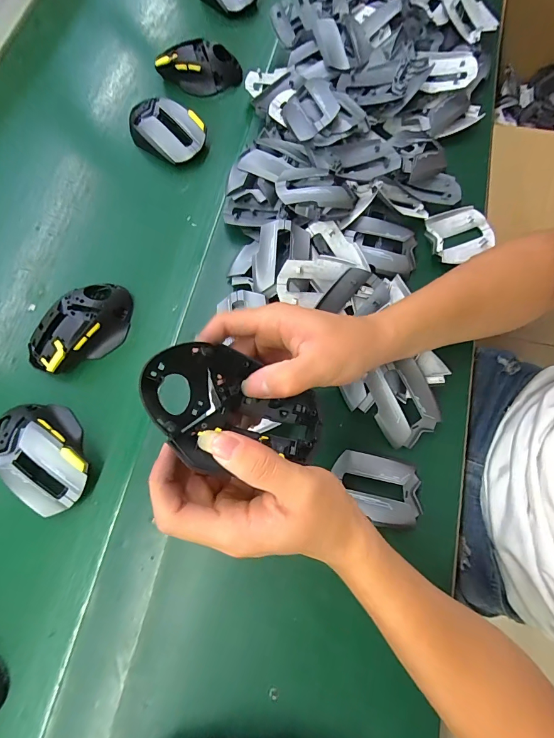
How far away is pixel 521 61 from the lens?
0.689 m

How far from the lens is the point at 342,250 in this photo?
38.0cm

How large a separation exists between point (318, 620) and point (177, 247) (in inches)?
15.91

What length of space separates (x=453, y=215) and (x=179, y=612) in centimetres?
47.9

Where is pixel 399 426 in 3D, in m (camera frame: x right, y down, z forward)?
(0.113, 0.053, 0.329)

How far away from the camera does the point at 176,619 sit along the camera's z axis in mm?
302

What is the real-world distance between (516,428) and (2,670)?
0.539 metres

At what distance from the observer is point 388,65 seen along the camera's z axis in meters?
0.436

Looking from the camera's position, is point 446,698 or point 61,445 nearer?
point 446,698

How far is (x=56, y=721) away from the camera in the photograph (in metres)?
0.283

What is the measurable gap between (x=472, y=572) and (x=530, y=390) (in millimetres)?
221

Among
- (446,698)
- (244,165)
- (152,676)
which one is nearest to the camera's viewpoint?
(446,698)

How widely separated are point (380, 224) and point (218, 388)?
0.264 m

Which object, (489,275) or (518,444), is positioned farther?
(518,444)

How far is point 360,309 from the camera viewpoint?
1.211ft

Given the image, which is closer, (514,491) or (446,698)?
(446,698)

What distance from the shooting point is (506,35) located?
65.1 centimetres

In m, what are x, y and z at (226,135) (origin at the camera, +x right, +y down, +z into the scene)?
(-0.065, -0.300, 0.460)

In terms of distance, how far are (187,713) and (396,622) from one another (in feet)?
0.617

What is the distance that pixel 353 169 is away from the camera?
39.9cm

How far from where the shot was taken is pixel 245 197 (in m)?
0.404

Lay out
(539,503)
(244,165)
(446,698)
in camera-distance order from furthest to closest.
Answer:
1. (244,165)
2. (539,503)
3. (446,698)

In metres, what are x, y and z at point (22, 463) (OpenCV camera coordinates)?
(-0.226, 0.084, 0.318)
